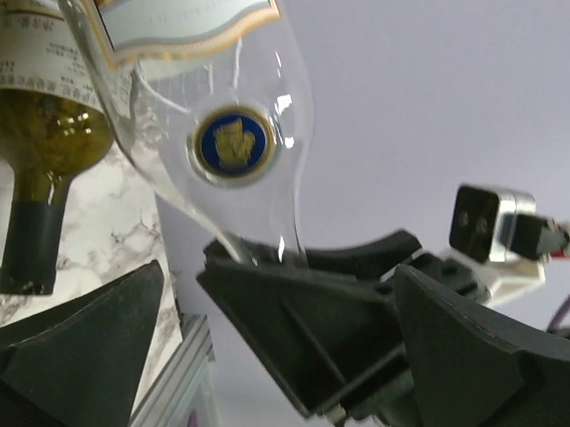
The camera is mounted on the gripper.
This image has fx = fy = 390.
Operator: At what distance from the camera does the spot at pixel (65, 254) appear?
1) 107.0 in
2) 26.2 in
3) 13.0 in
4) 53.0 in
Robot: 3) 13.0 in
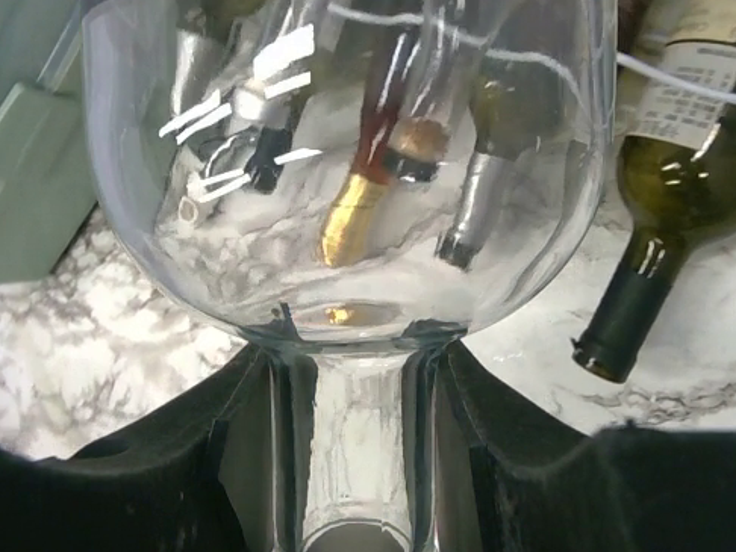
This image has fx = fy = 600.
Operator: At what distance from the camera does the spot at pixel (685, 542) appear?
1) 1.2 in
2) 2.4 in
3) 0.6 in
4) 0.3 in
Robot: 1) 1.2 in
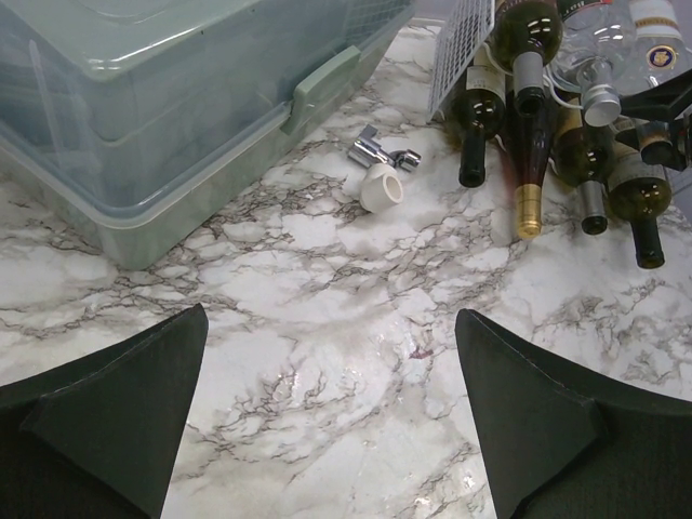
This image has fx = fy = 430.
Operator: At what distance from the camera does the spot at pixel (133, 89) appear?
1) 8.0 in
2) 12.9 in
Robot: 1) 8.0 in
